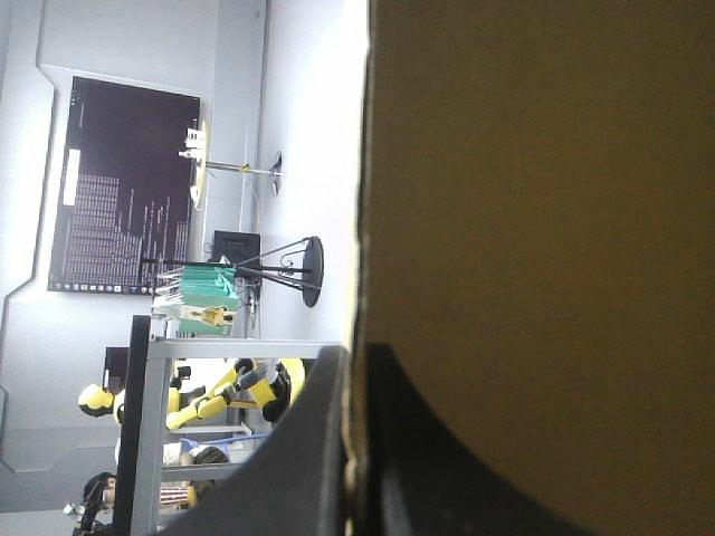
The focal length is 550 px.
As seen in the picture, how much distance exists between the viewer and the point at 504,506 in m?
0.06

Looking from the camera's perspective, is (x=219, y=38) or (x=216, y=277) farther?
(x=219, y=38)

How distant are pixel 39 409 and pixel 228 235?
180.1 cm

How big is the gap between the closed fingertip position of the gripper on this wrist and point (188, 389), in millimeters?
3219

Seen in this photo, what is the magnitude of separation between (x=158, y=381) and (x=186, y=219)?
10.202ft

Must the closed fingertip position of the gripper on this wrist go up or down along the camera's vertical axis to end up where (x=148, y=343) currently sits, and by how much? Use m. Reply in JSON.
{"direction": "down", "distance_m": 0.227}

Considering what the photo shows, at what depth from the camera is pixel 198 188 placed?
14.371 ft

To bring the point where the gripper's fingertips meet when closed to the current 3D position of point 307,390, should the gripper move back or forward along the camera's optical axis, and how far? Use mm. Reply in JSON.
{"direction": "back", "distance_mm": 25}

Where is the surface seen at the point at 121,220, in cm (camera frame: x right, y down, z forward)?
(-174.0, -15.1, 418.4)

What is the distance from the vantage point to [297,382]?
2.81 meters

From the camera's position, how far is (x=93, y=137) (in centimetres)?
416.6

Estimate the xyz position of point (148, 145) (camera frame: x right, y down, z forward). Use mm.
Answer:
(-1587, -738, 4313)

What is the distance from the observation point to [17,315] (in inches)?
151.58

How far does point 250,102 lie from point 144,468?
376.2cm

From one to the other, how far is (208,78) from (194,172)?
2.631ft

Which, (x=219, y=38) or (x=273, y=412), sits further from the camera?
(x=219, y=38)

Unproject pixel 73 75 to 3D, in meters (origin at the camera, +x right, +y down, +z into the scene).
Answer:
(-2.082, -1.235, 4.161)

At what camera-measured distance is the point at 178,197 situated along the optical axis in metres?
4.37

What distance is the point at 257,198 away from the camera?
183.76 inches

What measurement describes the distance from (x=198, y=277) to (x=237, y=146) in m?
1.83

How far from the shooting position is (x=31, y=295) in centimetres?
389.4

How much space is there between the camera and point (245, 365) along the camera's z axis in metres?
2.96

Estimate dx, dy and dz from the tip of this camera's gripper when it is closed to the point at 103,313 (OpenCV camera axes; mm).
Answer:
(-1819, 500, 3941)

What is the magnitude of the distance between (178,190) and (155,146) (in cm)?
37.4
